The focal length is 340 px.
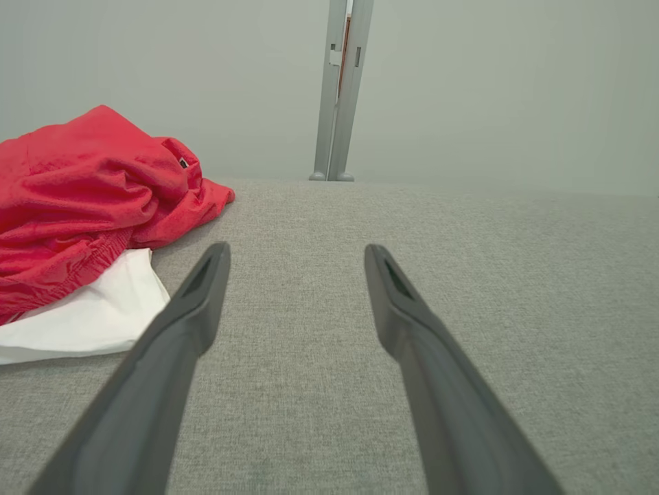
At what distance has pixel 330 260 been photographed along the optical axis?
29.3 cm

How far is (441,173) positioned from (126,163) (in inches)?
29.79

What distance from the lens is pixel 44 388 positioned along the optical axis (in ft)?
0.567

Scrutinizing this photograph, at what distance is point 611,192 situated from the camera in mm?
978

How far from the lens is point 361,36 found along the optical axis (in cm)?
63.0

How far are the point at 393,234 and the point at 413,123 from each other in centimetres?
50.5

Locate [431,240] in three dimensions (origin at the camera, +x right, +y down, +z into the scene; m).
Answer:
(0.098, -0.007, 0.338)

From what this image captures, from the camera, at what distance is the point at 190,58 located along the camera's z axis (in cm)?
59.5

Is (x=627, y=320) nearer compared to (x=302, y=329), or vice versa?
(x=302, y=329)

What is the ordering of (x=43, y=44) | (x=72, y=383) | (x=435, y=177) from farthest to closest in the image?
(x=435, y=177) → (x=43, y=44) → (x=72, y=383)

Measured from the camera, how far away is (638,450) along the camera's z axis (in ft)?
0.662

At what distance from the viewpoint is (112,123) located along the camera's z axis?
25.8 centimetres

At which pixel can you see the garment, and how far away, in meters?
(47, 219), 0.194 meters

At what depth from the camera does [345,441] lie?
0.596ft

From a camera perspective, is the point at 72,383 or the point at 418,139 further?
the point at 418,139

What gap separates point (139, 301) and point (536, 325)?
0.287 meters

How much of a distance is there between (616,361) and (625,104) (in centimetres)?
86.1

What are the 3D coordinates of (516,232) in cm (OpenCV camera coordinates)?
(19.5, -1.7, 37.2)
